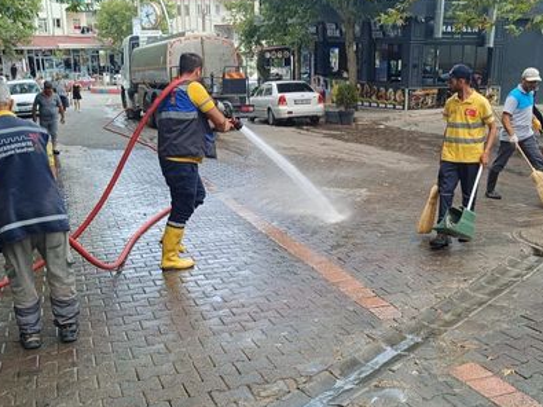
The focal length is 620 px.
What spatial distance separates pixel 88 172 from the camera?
11526mm

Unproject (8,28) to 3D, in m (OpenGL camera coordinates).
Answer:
(-15.65, 10.50, -37.82)

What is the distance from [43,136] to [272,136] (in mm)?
12731

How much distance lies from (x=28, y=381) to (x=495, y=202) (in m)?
6.23

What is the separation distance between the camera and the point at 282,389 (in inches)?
142

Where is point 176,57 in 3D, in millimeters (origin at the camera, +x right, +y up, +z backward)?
(-2993, 4649, -19735)

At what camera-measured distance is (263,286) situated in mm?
5187

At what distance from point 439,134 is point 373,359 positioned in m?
13.9

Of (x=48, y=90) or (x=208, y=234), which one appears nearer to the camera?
(x=208, y=234)

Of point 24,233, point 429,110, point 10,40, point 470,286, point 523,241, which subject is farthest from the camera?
point 10,40

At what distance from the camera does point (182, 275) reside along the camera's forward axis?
18.2 ft

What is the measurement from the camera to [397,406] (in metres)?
3.39

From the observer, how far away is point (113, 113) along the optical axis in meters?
27.2

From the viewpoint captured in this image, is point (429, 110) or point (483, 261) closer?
point (483, 261)

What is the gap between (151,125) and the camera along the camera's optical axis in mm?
19553

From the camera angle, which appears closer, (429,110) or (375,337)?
(375,337)

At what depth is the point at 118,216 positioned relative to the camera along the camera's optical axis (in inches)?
311

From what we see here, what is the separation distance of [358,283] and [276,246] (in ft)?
4.28

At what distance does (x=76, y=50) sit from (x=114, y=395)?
67.5 meters

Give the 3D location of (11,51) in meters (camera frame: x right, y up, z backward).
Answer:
(-19.12, 11.23, -46.70)

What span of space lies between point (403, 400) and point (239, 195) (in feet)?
18.7

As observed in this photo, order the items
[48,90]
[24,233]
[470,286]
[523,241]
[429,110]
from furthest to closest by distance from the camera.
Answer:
[429,110], [48,90], [523,241], [470,286], [24,233]

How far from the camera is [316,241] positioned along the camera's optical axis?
6435 millimetres
